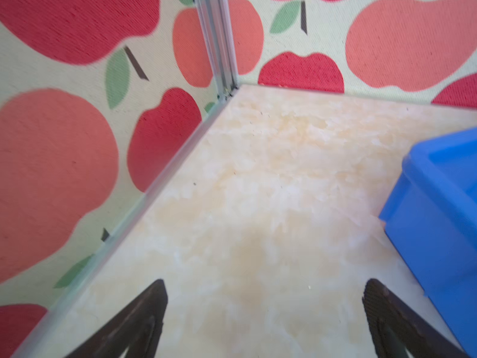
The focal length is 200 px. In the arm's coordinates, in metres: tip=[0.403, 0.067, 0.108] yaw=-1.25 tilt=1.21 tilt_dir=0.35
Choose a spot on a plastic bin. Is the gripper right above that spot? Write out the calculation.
Plastic bin: at (471, 215)
Where the gripper would land: (274, 325)
Error right in the picture ≈ 0.112 m
Error up in the picture ≈ 0.030 m
Picture right, in the arm's axes = (cos(yaw), sin(yaw)) = (cos(-1.25), sin(-1.25)) = (0.315, -0.949)
Picture up, in the arm's axes = (-sin(yaw), cos(yaw)) = (0.949, 0.315)
Move = error right × picture right + error up × picture up = 0.112 × (0.315, -0.949) + 0.030 × (0.949, 0.315) = (0.064, -0.097) m
Goal = tip + move = (0.403, 0.067) + (0.064, -0.097) = (0.467, -0.030) m
Distance to move = √(0.064² + (-0.097)²) = 0.116 m
Lined up (within 0.02 m)? 0.116 ≥ 0.02, so no
